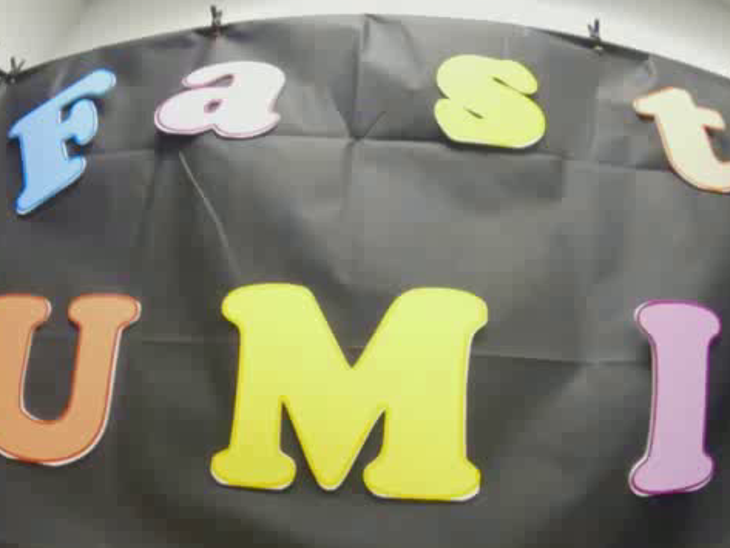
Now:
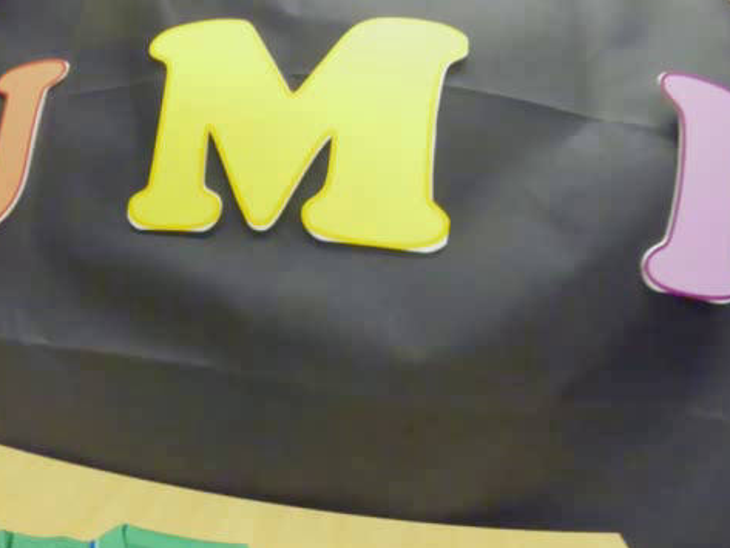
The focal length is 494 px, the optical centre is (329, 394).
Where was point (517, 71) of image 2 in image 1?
[524, 327]
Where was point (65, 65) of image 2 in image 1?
[137, 305]
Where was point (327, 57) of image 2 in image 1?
[377, 333]
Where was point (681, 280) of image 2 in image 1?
[661, 482]
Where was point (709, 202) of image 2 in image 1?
[678, 414]
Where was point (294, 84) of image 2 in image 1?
[351, 358]
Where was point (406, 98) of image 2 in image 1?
[442, 370]
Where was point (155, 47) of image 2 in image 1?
[226, 306]
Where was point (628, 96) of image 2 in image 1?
[611, 331]
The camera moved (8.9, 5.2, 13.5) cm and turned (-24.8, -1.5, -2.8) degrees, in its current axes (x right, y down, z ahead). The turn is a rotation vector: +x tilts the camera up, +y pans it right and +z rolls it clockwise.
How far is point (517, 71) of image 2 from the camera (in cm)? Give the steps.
Same point in image 1: (524, 327)
Lens distortion: too large to triangulate
Depth ≈ 38.3 cm
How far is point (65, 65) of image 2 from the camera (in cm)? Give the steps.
Same point in image 1: (137, 305)
Lens distortion: too large to triangulate
Depth ≈ 42.1 cm
